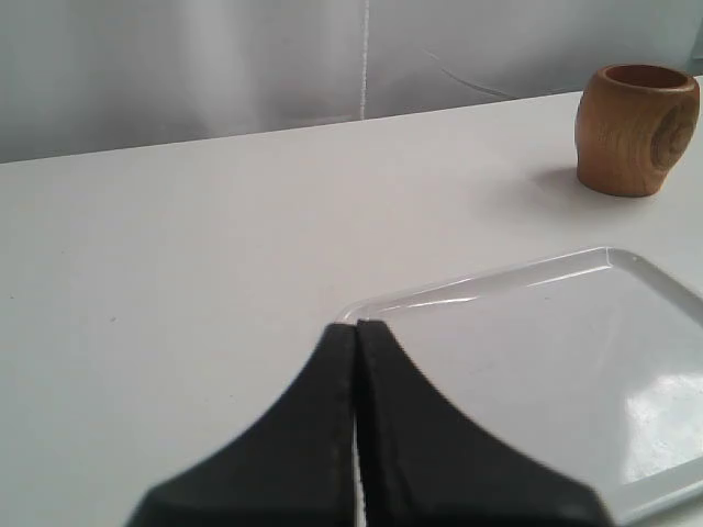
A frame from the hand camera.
**Can you tell how far the tray at (571,363) is from the camera (mm)? Leave out the unit.**
327

**how about the mortar at (637,129), is it farther than 1000 millimeters from the camera**
no

**What's the depth of the spot at (358,80) in this frame (mm)? Leave out the unit.**
686

